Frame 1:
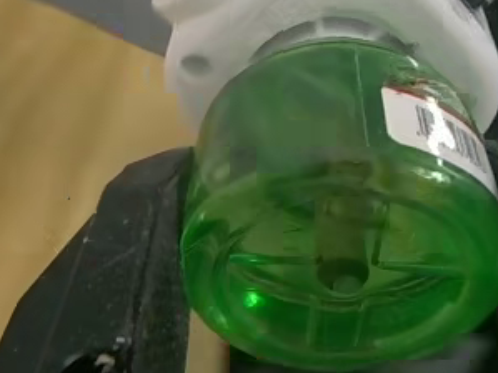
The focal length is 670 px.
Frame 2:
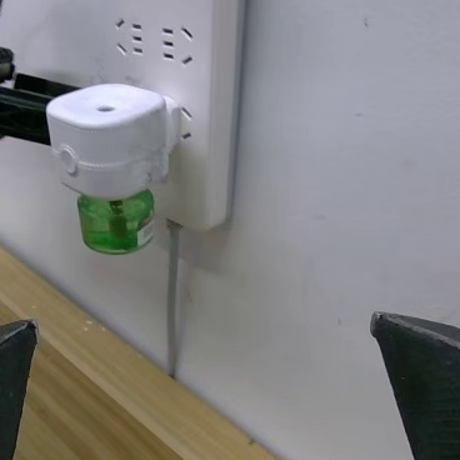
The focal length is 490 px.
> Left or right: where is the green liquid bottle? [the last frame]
Left
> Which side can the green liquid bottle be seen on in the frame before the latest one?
Right
